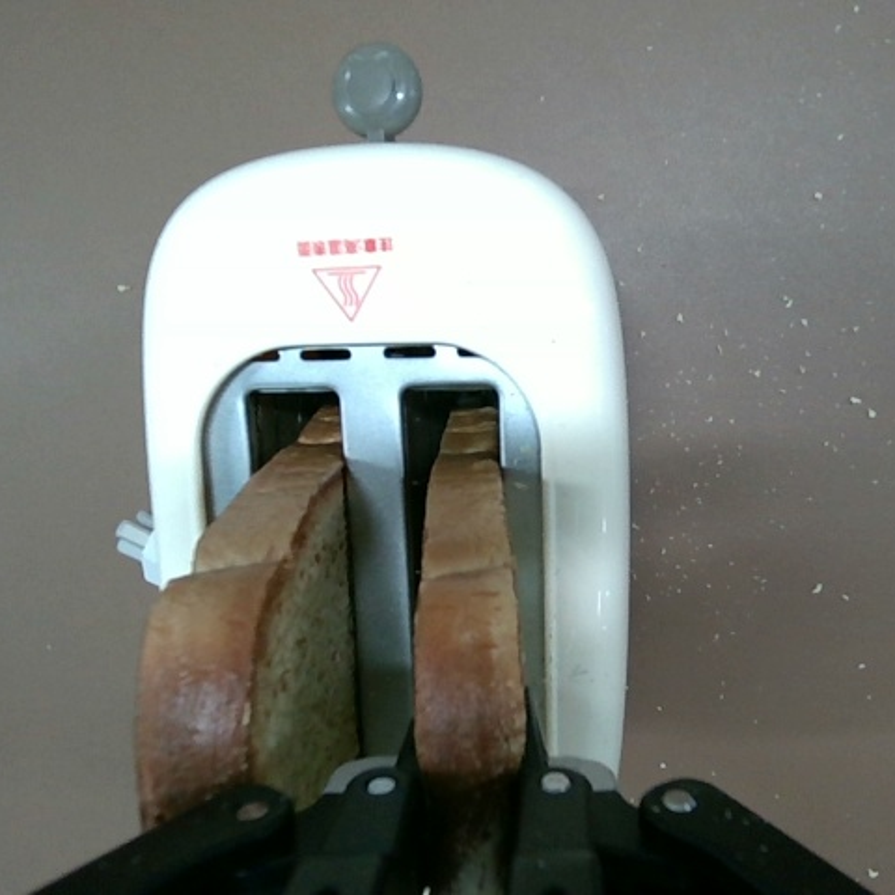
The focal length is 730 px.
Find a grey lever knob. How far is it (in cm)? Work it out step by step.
Position in the image: (379, 88)
Endpoints: (344, 123), (409, 58)
Size in the image = √((409 - 344)² + (123 - 58)²) = 92 px
Actual size ≈ 2.4 cm
Depth = focal length × actual size / size in the image = 730 × 2.4 / 92 = 19.0 cm
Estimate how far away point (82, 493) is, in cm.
36.5
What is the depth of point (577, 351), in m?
0.179
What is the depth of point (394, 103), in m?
0.188
